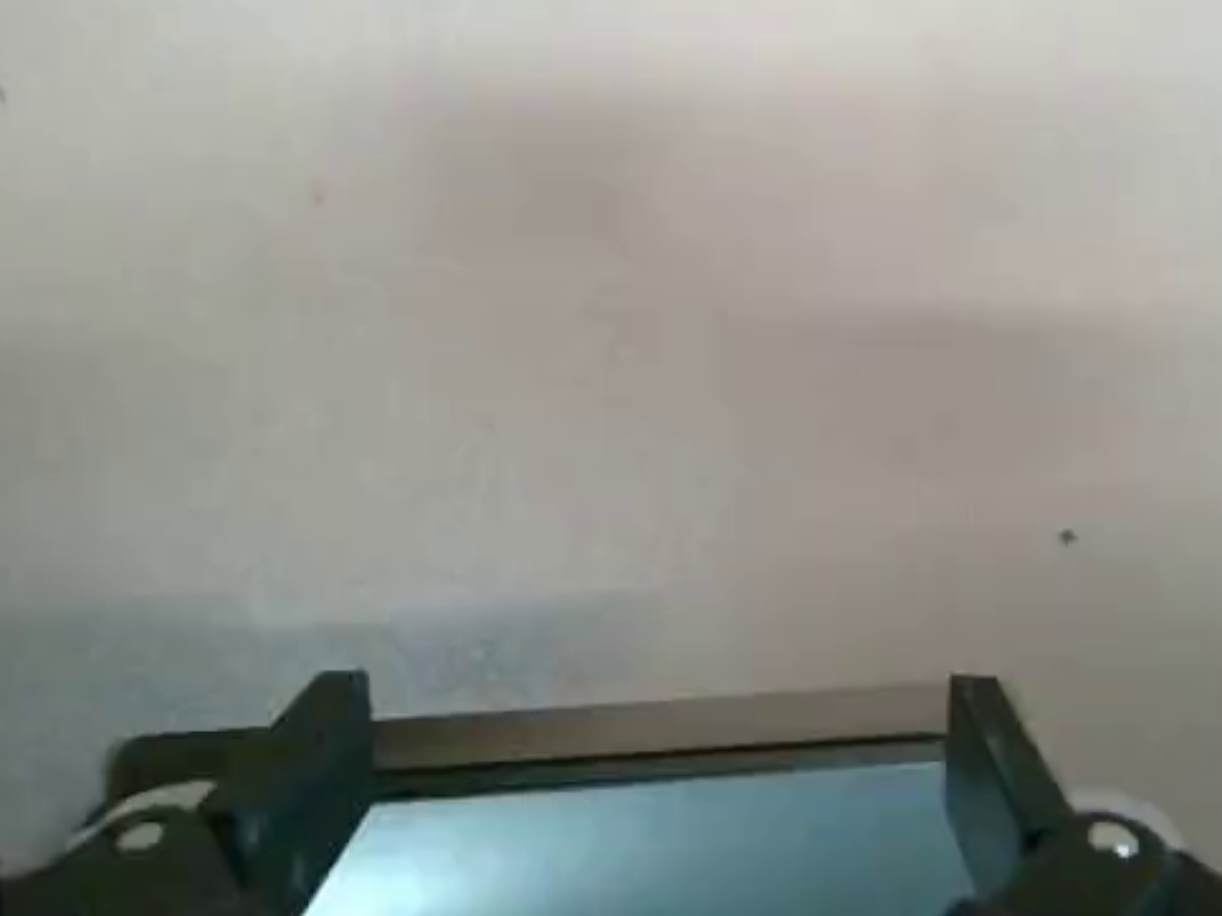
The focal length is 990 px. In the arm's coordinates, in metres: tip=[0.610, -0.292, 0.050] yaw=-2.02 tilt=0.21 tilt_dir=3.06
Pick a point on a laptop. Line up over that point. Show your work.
Laptop: pixel (666, 848)
Going straight down, the gripper lands at: (663, 535)
Gap right in the picture: about -0.001 m
Gap up in the picture: about -0.072 m
Picture right, in the arm's axes = (cos(yaw), sin(yaw)) = (cos(-2.02), sin(-2.02)) = (-0.434, -0.901)
Picture up, in the arm's axes = (-sin(yaw), cos(yaw)) = (0.901, -0.434)
Move = gap right * picture right + gap up * picture up = -0.001 * (-0.434, -0.901) + (-0.072) * (0.901, -0.434) = (-0.064, 0.032) m
Goal = tip + move = (0.610, -0.292) + (-0.064, 0.032) = (0.546, -0.260) m
Length of the move = sqrt((-0.064)^2 + 0.032^2) = 0.072 m
Lined up before moving (within 0.02 m)? 0.072 >= 0.02, so no
